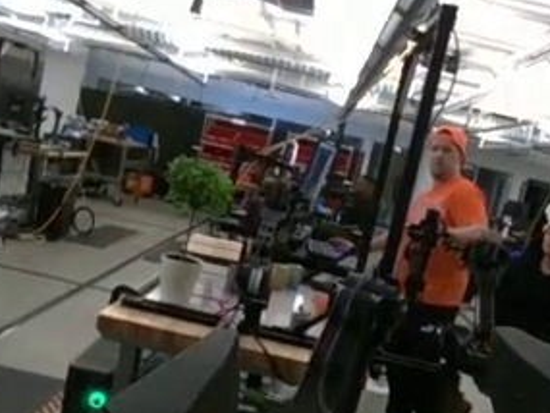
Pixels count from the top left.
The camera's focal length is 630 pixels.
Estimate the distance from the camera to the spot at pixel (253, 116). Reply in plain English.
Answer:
The z-distance from the camera to the spot at pixel (253, 116) is 20.0 feet.
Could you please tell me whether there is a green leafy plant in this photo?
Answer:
Yes, there is a green plant.
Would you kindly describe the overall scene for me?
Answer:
This appears to be a large workshop or lab with bright overhead lighting, seen at a tilt and slightly blurred. A wooden-edged table in the foreground holds various items and dark mechanical equipment, with a person standing to the right. More workbenches and red storage units can be seen in the background.
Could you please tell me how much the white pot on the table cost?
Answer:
I'm sorry, but I can't tell the pot's price from this photo.
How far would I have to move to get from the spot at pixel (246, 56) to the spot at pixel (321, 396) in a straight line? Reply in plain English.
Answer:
distance from the spot at pixel (246, 56) to the spot at pixel (321, 396) is roughly 18.4 feet
